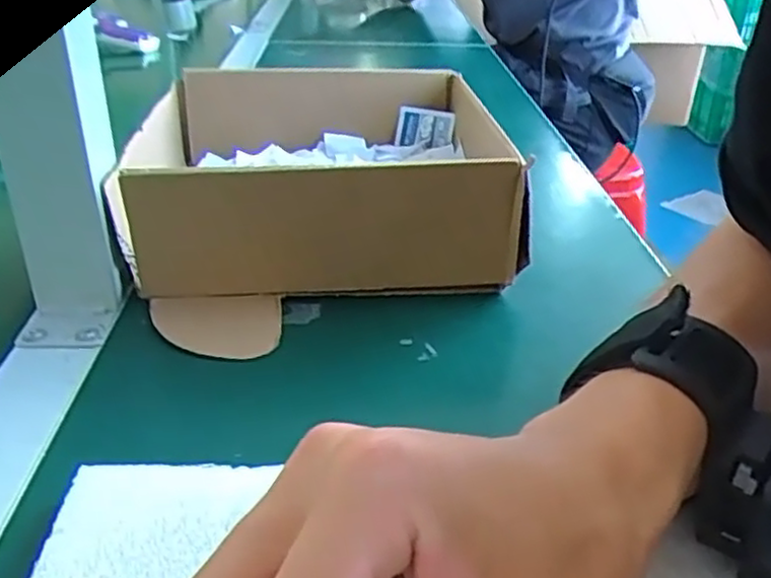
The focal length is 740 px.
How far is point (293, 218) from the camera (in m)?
0.43
